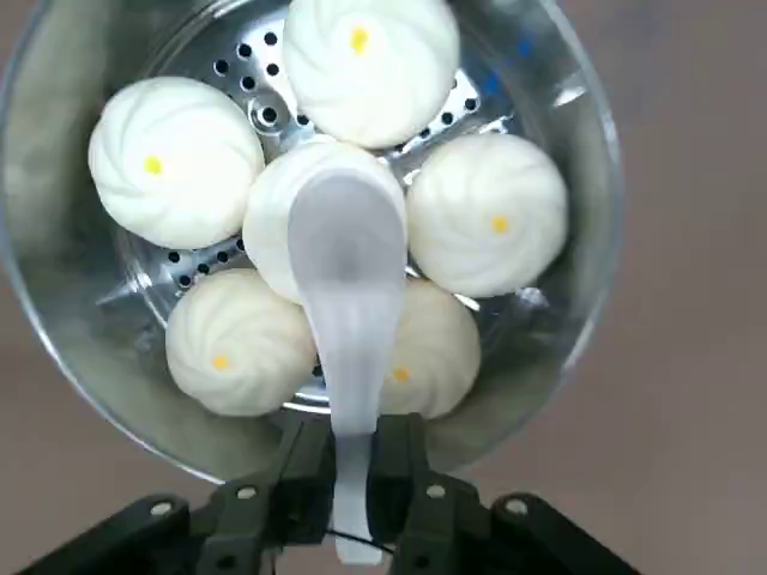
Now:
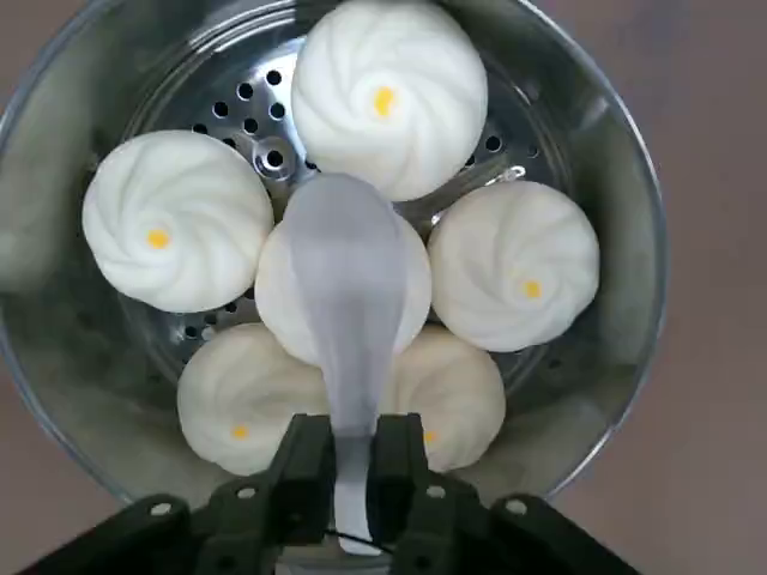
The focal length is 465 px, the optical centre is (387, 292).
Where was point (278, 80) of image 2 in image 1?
[274, 41]
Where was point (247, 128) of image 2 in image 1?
[245, 86]
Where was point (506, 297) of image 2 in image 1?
[476, 235]
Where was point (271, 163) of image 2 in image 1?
[266, 118]
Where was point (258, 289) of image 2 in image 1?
[245, 226]
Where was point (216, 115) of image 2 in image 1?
[217, 72]
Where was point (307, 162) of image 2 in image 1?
[298, 116]
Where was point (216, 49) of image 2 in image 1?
[218, 12]
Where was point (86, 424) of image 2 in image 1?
[78, 345]
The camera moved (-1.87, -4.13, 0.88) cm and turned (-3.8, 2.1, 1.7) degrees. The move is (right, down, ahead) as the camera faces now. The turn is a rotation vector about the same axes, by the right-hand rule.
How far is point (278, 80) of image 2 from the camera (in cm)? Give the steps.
Match in image 1: (274, 41)
Lens distortion: small
Corrected for the turn = (274, 41) rotated by (3.8, -2.1, -1.7) degrees = (243, 1)
Disparity in y = 1 - 80 = -79 px
Pixels from centre = 1 - 292 = -291 px
Depth = (focal length * move down - pixels from centre * move ahead) / disparity = (465 * (-4.13) - (-291) * 0.88) / (-79) = (-1920.45 - (-256.08)) / (-79) = -1664.37 / (-79) = 21.1 cm
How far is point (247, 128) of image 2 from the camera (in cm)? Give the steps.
Match in image 1: (245, 86)
Lens distortion: small
Corrected for the turn = (245, 86) rotated by (3.8, -2.1, -1.7) degrees = (214, 50)
Disparity in y = 50 - 128 = -78 px
Pixels from centre = 50 - 292 = -242 px
Depth = (focal length * move down - pixels from centre * move ahead) / disparity = (465 * (-4.13) - (-242) * 0.88) / (-78) = (-1920.45 - (-212.96)) / (-78) = -1707.49 / (-78) = 21.9 cm
